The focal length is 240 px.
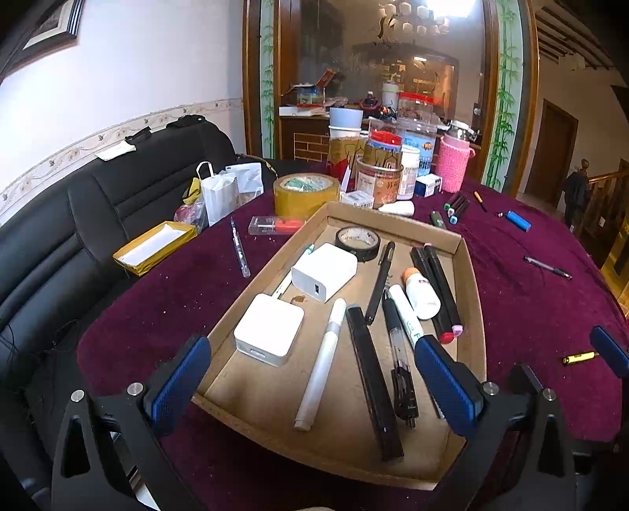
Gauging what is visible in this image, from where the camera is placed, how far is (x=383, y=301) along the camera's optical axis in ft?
0.77

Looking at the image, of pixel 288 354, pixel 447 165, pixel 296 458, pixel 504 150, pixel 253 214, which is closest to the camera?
pixel 296 458

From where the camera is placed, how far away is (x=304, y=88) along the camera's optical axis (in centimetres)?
108.8

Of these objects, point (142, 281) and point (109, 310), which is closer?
point (109, 310)

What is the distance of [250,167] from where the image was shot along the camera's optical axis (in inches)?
41.58

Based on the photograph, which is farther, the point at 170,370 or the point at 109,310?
the point at 109,310

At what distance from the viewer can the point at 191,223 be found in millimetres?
908

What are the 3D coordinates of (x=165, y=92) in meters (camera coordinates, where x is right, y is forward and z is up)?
(-0.862, 0.944, 1.005)

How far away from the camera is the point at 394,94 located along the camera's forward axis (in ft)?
3.59

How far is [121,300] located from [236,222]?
21.6cm

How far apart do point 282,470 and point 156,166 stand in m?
1.21

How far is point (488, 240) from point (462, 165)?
0.24 m

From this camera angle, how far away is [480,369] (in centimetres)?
14.2

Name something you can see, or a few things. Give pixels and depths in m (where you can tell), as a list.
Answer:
- small yellow cylindrical battery (579,357)
- shallow brown cardboard tray (469,275): 0.233 m

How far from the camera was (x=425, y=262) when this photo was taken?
10.78 inches

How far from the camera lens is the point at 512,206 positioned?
0.51 m

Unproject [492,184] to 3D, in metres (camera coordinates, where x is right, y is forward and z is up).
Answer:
(1.099, 1.120, 0.487)

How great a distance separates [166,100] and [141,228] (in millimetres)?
831
